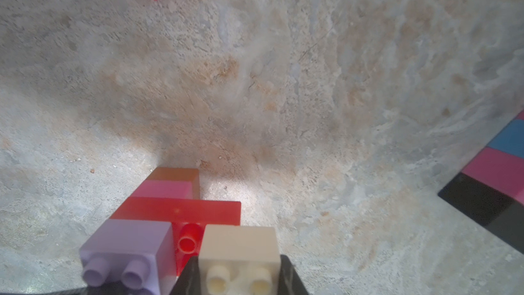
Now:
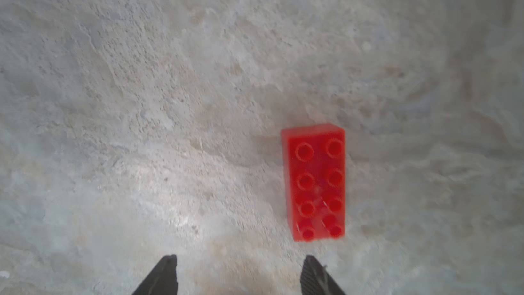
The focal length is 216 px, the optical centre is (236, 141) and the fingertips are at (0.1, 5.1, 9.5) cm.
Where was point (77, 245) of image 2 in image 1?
[8, 151]
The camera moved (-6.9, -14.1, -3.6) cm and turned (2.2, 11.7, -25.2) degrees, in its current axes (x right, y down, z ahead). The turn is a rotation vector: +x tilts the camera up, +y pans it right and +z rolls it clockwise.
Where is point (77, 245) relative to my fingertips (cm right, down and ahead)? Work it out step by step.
Same point in image 1: (8, 151)
Lens distortion: small
Corrected for the turn = (8, 151) rotated by (-2.2, -11.7, 25.2) degrees = (-86, 25)
Parallax in y = 25 − 245 = -220 px
Pixels from centre = 25 − 141 = -116 px
Depth = (focal length × move down − pixels from centre × move ahead) / parallax = (216 × (-14.1) − (-116) × (-3.6)) / (-220) = (-3045.6 − 417.6) / (-220) = -3463.2 / (-220) = 15.7 cm
Right of the camera ≈ -11.5 cm
Down from the camera ≈ 7.1 cm
From the fingertips = (right, down, depth) − fingertips = (-11.5, 7.1, 15.7) − (0.1, 5.1, 9.5) = (-11.6, 2.0, 6.2) cm
Between the fingers? no
